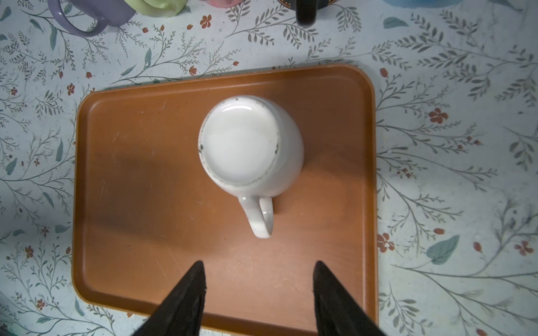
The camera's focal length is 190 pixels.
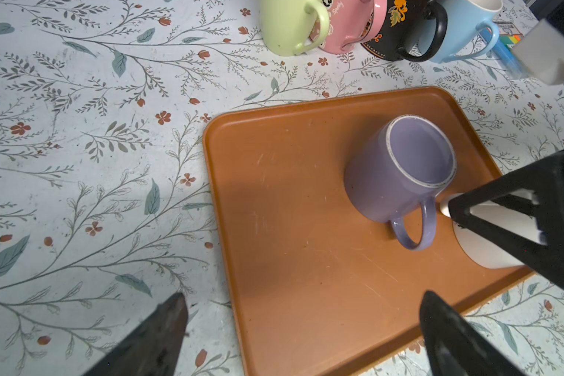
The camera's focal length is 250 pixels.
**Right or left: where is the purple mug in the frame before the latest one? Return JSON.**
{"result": "left"}

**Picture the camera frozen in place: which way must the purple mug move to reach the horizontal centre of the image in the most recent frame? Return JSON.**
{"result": "left"}

